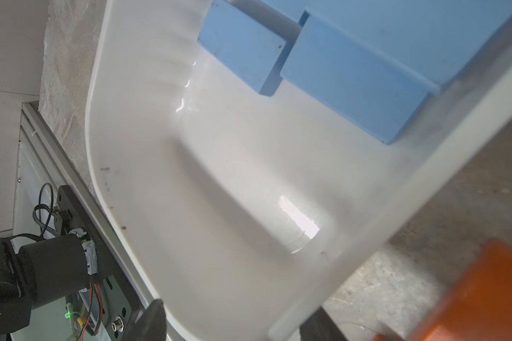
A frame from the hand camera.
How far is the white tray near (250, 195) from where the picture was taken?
0.173m

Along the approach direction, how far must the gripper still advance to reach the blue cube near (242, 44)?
0.093m

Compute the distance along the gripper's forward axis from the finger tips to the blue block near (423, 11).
0.039m

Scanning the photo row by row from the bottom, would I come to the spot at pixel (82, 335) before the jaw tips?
yes

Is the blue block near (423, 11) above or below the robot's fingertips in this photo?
above

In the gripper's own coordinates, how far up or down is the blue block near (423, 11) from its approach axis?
0.091m up

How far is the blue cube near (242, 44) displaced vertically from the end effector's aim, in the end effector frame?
0.078m up

